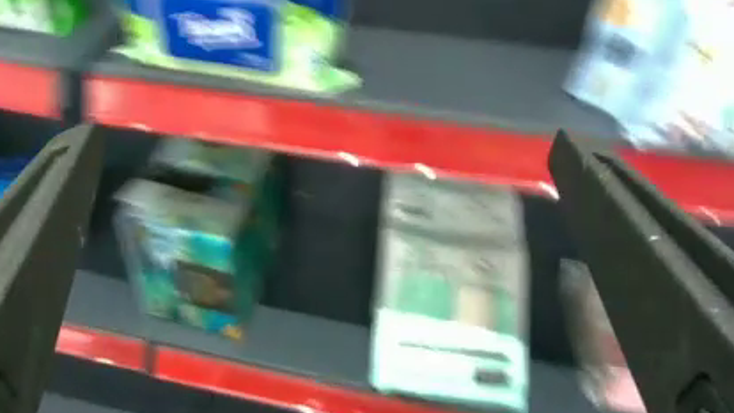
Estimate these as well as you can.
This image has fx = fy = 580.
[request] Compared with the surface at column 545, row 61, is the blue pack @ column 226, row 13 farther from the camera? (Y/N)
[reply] N
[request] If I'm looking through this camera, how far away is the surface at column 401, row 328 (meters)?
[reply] Maybe 0.692 m.
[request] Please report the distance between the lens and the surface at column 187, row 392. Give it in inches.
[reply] The surface at column 187, row 392 sits about 39.3 in away.
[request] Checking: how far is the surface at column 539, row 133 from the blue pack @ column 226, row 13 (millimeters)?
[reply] Approximately 243 mm.
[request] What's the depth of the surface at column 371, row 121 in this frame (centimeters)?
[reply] The depth is 44.0 cm.
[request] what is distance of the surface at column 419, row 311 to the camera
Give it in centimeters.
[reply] Around 70.1 cm.
